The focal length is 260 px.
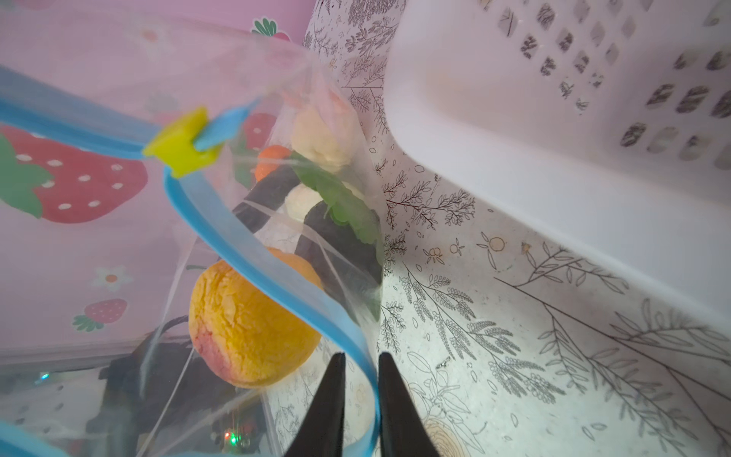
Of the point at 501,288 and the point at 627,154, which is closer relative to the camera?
the point at 627,154

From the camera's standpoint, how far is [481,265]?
0.520 feet

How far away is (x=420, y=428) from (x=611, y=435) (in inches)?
4.20

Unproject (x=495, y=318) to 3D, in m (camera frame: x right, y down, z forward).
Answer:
(0.077, 0.052, 0.147)

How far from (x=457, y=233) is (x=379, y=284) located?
0.252ft

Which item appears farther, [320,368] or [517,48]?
[320,368]

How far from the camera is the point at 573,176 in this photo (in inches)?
1.80

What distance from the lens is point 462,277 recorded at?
16.6cm

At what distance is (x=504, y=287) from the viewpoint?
0.480 feet

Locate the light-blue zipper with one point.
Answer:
(277, 277)

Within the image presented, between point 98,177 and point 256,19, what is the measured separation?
1.259ft

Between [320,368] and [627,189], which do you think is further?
[320,368]

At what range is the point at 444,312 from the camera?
0.562ft

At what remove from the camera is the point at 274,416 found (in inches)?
12.22

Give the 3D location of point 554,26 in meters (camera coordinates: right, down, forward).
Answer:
(0.073, -0.070, 0.097)

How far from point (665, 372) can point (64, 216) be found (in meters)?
0.729

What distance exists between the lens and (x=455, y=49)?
0.286 ft

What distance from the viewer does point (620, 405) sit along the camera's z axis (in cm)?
10.6
